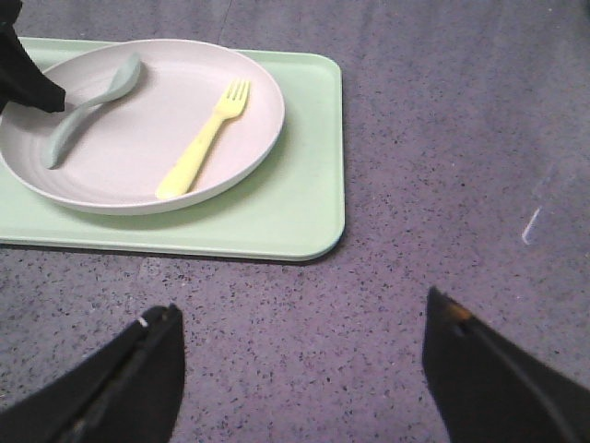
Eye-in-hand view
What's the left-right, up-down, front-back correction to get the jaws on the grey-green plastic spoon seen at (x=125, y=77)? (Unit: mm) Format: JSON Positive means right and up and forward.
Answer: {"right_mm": -164, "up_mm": 36, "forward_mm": 352}
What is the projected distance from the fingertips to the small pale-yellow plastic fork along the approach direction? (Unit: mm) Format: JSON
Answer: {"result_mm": 237}
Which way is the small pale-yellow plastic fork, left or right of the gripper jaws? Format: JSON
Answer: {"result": "left"}
